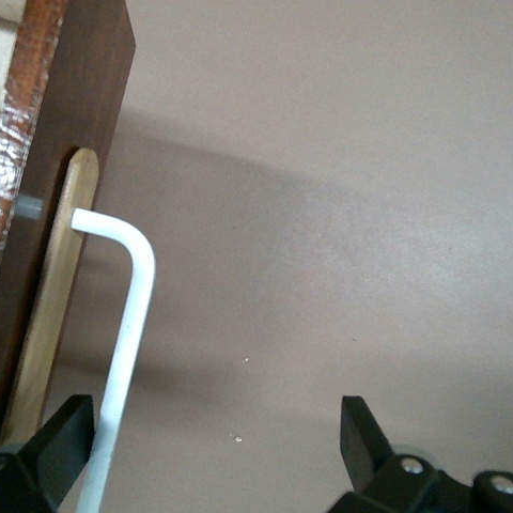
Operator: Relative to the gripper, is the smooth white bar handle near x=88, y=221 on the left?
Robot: yes
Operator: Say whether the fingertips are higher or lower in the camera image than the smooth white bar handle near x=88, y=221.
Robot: lower
